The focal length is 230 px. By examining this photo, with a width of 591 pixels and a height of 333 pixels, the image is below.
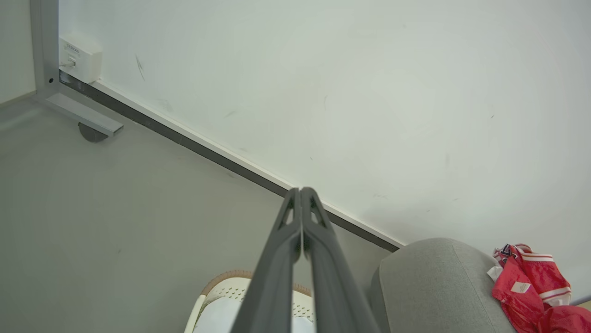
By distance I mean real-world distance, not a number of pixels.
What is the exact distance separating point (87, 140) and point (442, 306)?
94.5 cm

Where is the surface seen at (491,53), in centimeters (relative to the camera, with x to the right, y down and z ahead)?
(46.1, -29.2, 51.0)

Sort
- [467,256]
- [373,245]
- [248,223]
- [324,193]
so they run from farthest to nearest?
[373,245] > [324,193] > [248,223] > [467,256]

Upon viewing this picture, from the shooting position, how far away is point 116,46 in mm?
564

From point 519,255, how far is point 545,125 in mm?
387

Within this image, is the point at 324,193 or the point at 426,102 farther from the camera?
the point at 324,193

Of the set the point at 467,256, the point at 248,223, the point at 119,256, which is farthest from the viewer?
the point at 248,223

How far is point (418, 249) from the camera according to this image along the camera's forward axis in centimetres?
60.7

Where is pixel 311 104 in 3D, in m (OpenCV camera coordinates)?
(0.041, -0.199, 0.622)

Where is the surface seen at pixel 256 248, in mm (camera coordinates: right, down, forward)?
(-112, 202, 636)

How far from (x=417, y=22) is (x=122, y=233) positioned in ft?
2.62

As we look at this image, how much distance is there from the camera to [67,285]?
0.37m

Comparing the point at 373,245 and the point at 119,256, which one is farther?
the point at 373,245

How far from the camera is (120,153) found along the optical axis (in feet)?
1.96

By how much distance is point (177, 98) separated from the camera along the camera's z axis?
639 millimetres

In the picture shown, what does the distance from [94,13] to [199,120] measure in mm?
351

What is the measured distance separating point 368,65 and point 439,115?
248 millimetres

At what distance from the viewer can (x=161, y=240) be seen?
1.675ft

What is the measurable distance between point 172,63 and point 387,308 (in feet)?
2.83

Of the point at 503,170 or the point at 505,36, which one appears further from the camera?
the point at 503,170

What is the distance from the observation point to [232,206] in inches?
27.18

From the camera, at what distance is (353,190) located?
79.4cm

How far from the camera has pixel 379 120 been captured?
63.4cm
